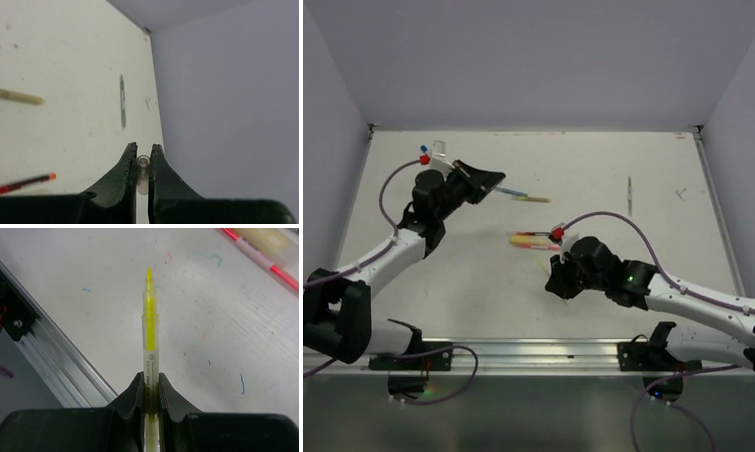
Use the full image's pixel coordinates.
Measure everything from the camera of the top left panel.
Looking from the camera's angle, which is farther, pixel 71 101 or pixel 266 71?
pixel 266 71

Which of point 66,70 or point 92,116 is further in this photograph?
point 92,116

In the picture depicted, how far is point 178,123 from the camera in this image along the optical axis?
2.712 feet

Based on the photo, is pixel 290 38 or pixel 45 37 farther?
pixel 290 38

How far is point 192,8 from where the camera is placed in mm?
733

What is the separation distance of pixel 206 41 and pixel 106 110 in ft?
1.572

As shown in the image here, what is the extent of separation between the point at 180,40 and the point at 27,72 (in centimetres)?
60.9

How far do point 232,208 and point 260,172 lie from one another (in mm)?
778

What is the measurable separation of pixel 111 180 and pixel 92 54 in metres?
0.451

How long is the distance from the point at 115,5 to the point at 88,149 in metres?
0.419

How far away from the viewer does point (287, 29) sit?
68.8 centimetres

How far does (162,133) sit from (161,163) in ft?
2.436

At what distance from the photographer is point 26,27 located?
0.358 metres

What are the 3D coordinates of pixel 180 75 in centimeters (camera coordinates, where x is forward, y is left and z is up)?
(83.2, -11.4, 13.3)

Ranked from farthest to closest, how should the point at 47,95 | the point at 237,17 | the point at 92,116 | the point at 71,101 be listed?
the point at 237,17 > the point at 92,116 > the point at 71,101 > the point at 47,95

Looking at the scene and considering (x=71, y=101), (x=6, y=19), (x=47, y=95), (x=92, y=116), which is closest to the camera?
(x=6, y=19)

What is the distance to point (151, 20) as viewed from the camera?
0.783 metres

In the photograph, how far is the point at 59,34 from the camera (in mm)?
418

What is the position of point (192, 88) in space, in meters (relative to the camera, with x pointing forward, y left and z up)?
(0.811, -0.154, 0.084)

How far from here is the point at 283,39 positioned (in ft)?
2.270

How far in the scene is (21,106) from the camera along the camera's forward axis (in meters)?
0.330

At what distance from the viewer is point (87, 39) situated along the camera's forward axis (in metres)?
0.494

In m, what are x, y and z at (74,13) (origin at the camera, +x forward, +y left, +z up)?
(0.464, 0.151, 0.198)
